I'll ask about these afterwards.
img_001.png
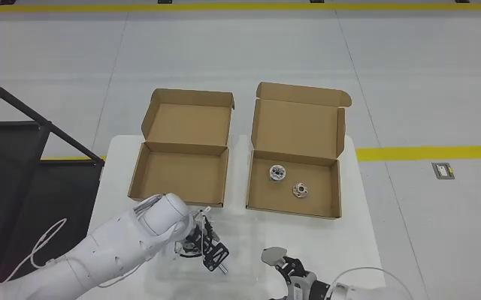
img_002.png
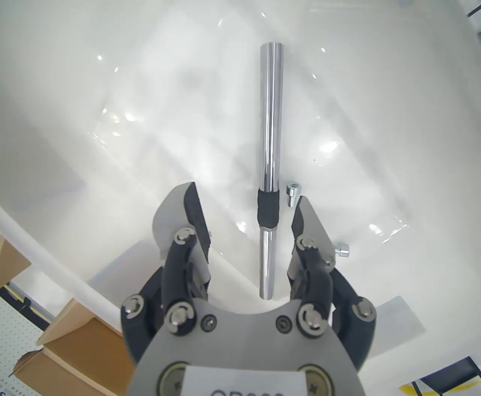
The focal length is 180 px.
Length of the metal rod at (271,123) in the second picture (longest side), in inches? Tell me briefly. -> 8.7 inches, roughly.
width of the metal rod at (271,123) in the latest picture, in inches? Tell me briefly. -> Around 0.6 inches, I'd say.
